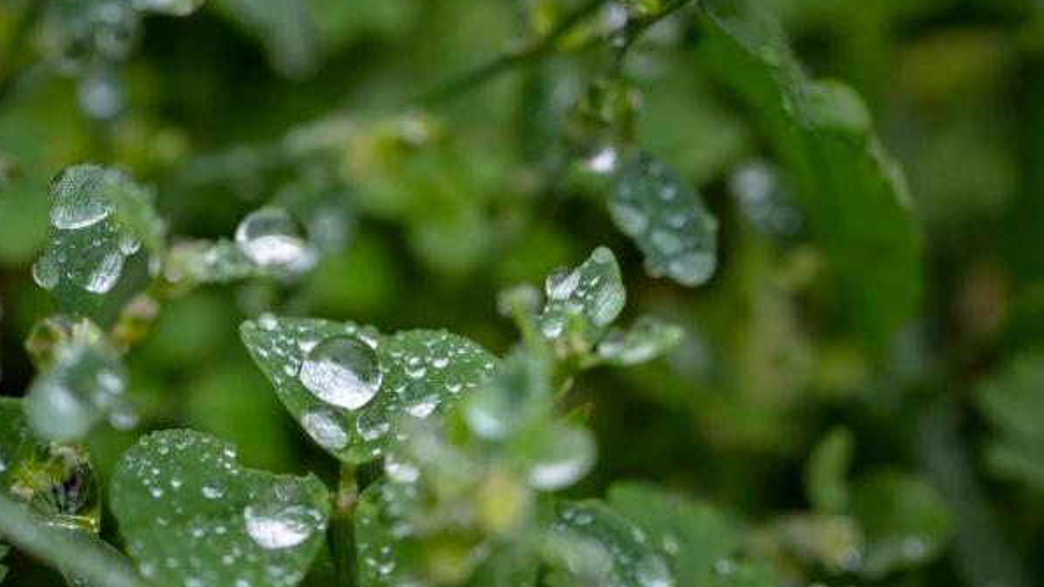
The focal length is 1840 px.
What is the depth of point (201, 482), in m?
0.081
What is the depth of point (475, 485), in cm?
7.1
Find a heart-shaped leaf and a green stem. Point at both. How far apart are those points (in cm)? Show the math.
Heart-shaped leaf: pixel (361, 378), depth ≈ 8.5 cm
Green stem: pixel (345, 529), depth ≈ 8.3 cm
Difference in the image plane ≈ 0.7 cm
Depth difference = 8.5 - 8.3 = 0.2 cm
Straight-line distance = √(difference in the image plane² + depth difference²) = √(0.7² + 0.2²) = 0.7 cm
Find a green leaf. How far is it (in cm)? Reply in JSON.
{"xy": [825, 166], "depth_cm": 11.3}
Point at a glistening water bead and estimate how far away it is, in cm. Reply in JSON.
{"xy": [341, 371], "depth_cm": 8.5}
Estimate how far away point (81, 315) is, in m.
0.085
